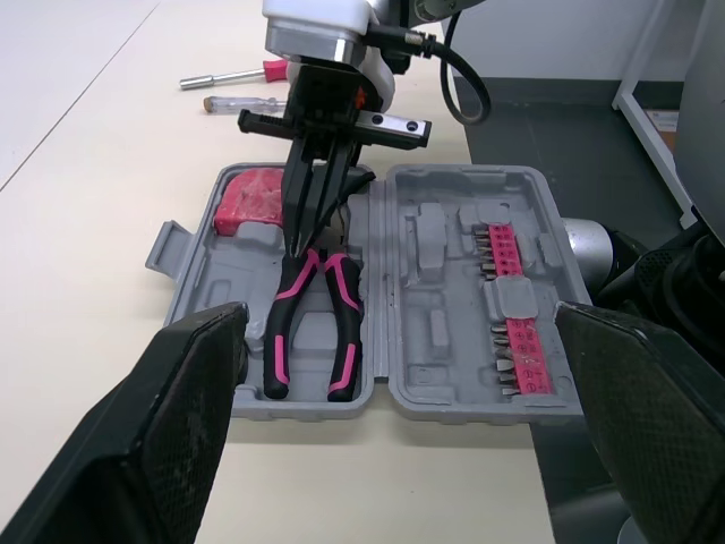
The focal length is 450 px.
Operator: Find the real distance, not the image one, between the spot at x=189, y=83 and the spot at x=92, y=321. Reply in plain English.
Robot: Around 28.6 centimetres.
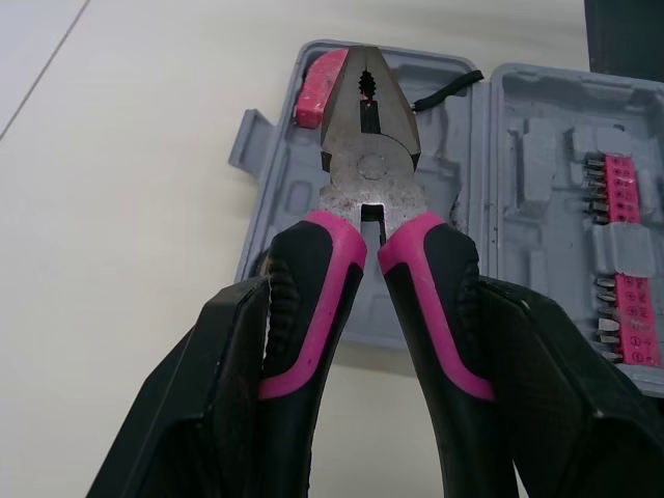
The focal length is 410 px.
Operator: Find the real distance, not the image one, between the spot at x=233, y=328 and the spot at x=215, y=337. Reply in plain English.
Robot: Around 0.3 centimetres.
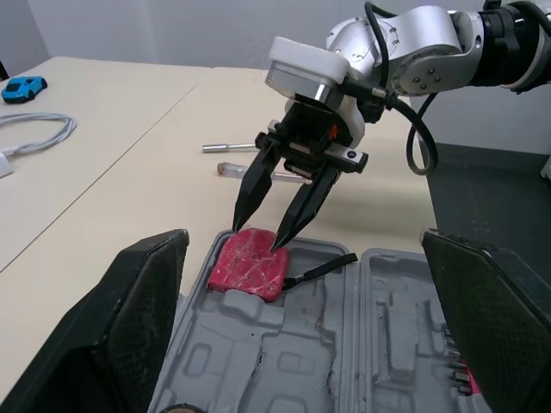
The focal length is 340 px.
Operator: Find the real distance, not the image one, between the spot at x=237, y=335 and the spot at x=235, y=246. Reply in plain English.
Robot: Around 7.6 centimetres.
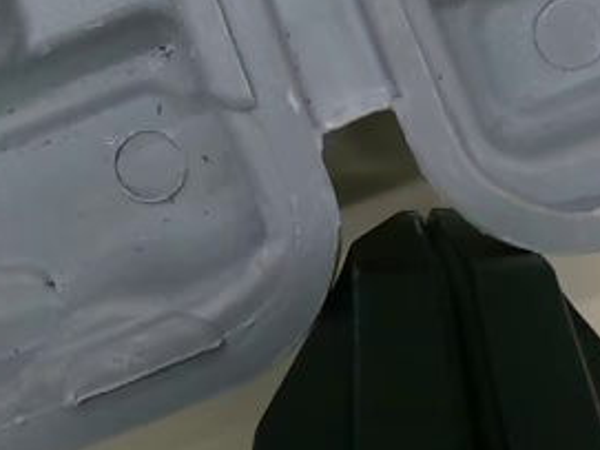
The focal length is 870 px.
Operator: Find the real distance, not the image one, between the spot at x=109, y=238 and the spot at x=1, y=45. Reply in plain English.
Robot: Around 2.4 centimetres.
